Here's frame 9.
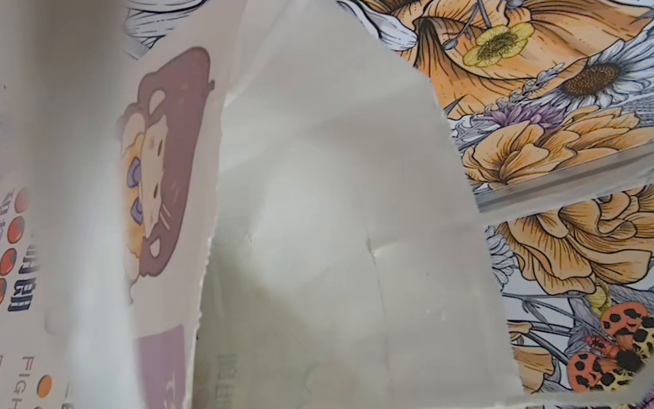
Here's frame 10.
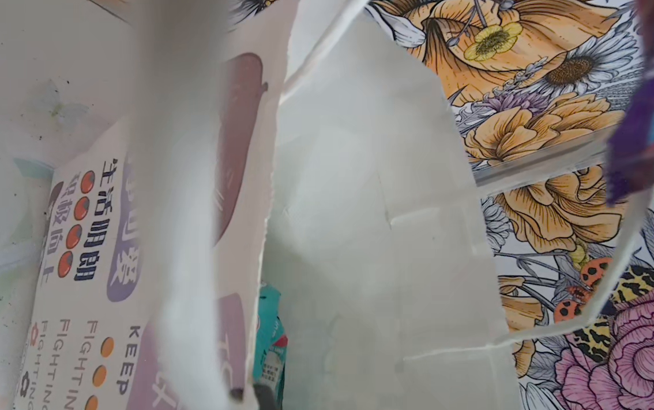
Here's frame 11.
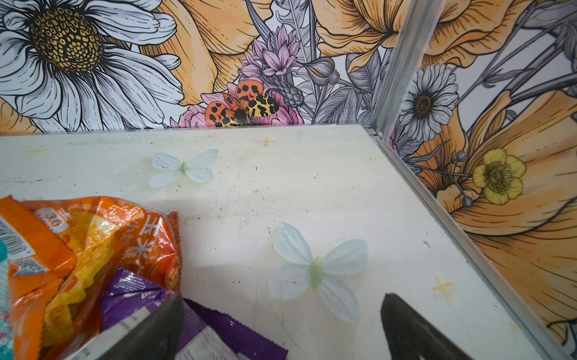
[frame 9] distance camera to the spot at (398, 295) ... 24.7 cm
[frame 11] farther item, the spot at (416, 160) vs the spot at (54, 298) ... the spot at (416, 160)
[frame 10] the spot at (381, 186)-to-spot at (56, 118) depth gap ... 4.2 cm
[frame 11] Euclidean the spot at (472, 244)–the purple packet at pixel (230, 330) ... 27.5 cm
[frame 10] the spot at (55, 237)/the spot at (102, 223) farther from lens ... the spot at (55, 237)
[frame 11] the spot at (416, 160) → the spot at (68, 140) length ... 63.6 cm
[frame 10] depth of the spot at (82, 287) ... 19.5 cm
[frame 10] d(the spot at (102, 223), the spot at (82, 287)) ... 3.5 cm
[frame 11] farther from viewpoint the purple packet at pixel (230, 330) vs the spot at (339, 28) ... the spot at (339, 28)
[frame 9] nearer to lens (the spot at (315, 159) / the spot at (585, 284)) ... the spot at (315, 159)
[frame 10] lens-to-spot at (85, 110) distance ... 32.4 cm
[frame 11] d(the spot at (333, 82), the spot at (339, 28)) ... 8.5 cm
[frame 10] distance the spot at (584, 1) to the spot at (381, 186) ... 40.9 cm
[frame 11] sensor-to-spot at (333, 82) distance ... 41.0 cm
